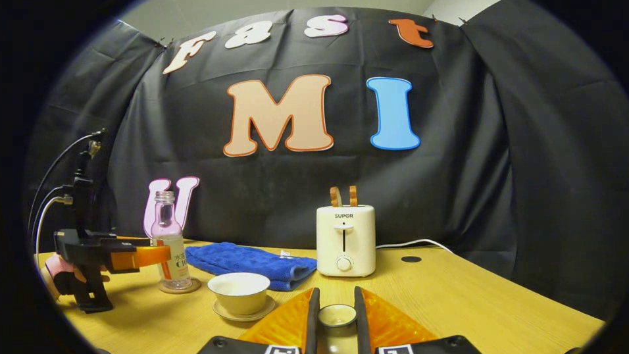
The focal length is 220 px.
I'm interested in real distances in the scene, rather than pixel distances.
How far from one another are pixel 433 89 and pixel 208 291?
959 mm

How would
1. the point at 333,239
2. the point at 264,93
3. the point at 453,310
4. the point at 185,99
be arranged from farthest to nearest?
the point at 185,99 → the point at 264,93 → the point at 333,239 → the point at 453,310

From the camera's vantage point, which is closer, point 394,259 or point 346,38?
point 394,259

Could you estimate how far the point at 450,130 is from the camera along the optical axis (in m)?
0.582

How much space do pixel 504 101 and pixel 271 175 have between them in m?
0.876

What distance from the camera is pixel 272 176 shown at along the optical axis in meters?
0.707

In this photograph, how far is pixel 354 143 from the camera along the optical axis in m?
0.669

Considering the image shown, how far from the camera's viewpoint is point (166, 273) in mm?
274

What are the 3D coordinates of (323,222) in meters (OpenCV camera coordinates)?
(0.018, 0.108, 0.429)

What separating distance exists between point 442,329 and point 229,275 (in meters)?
0.312

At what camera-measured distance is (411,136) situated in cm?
62.7

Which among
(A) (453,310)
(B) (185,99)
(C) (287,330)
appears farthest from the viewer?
(B) (185,99)

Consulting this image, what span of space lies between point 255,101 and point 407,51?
668mm

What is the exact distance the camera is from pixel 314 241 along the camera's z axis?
2.241 feet

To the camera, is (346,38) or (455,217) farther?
(346,38)

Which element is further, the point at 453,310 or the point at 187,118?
the point at 187,118

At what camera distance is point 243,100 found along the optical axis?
2.378 ft

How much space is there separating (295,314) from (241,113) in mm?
768

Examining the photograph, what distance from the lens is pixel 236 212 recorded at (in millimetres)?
730

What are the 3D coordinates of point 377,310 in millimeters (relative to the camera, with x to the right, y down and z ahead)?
(33, 85, 92)

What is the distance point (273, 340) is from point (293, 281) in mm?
327

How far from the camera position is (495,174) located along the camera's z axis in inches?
19.42

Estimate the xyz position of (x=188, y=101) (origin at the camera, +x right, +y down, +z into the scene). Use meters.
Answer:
(-0.583, -0.407, 0.787)
